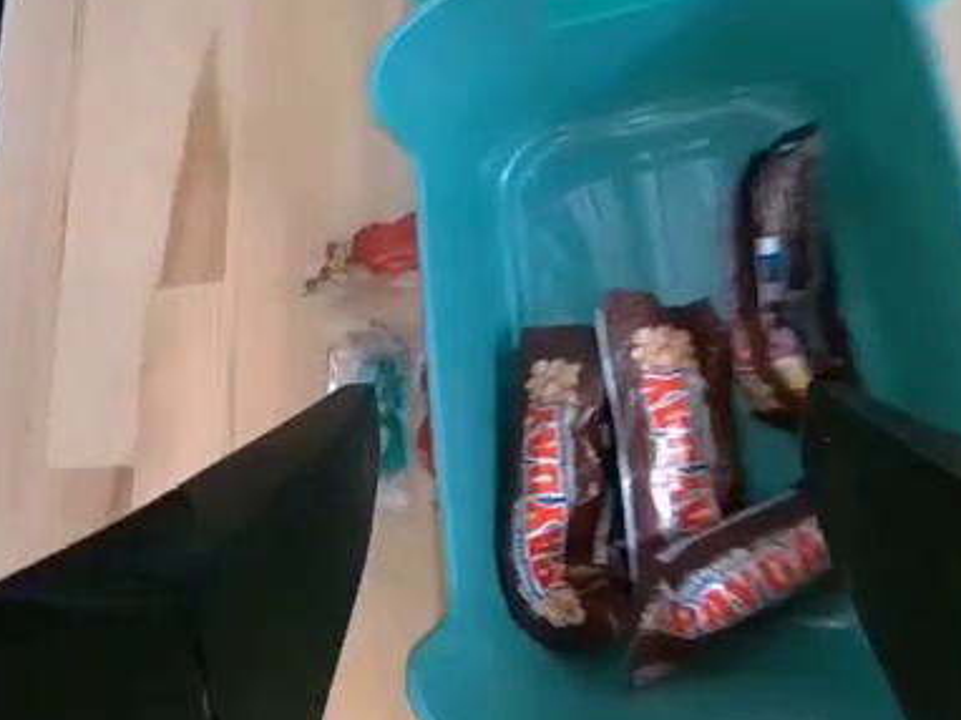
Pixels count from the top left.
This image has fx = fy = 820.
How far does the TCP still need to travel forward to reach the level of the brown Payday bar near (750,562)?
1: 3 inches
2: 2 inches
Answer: 1
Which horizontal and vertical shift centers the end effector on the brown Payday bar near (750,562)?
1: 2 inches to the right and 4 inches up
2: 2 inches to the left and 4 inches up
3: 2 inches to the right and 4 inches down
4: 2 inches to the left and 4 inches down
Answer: 3
